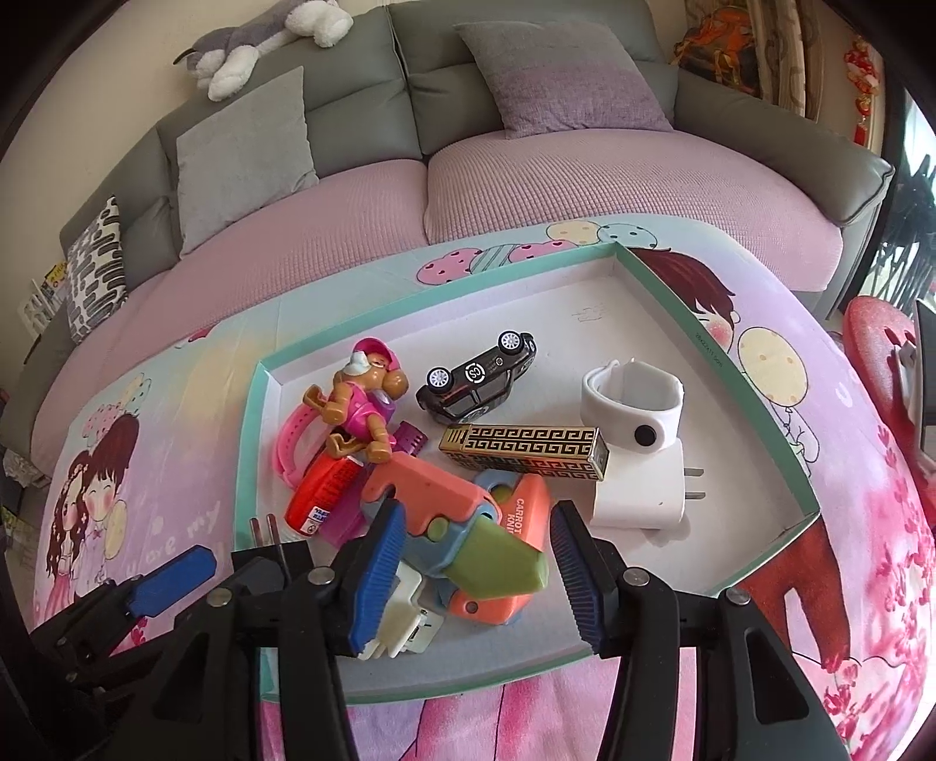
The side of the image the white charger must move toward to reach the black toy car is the left.
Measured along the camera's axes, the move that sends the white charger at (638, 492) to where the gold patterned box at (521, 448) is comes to 2 inches left, 1 inch up and 0 inches forward.
